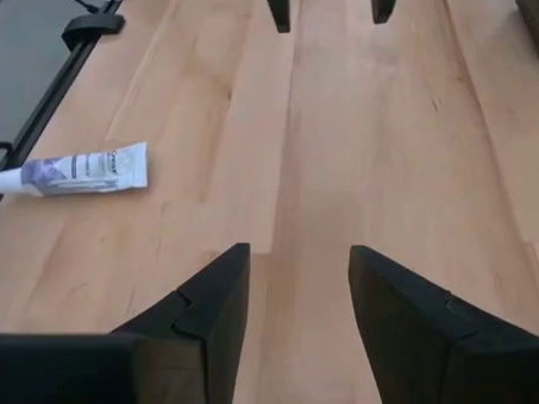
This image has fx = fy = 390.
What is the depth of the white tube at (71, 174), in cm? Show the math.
Real size: about 2.5 cm
Edges: (69, 156), (74, 192)
Size in pixels = sqrt((74 - 69)^2 + (192 - 156)^2) = 36 px
Depth = focal length * real size / size in pixels = 390 * 2.5 / 36 = 27.1 cm
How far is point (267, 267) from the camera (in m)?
0.218
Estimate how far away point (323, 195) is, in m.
0.243
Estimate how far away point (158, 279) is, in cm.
22.0
